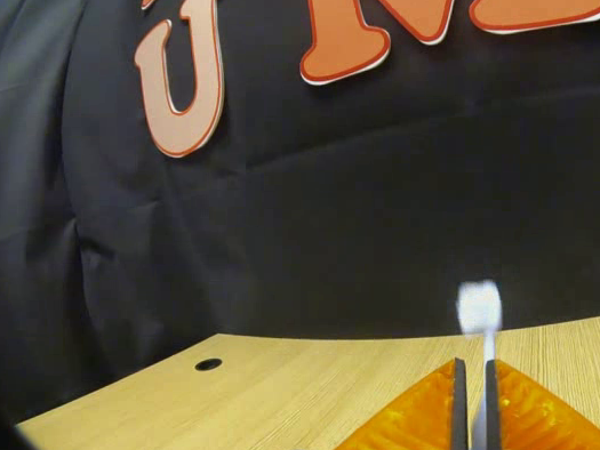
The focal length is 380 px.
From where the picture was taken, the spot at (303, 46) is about 40.3 cm away.
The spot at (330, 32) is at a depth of 37.6 cm.
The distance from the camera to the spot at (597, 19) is 21.0 cm.
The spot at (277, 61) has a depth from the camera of 43.1 cm.
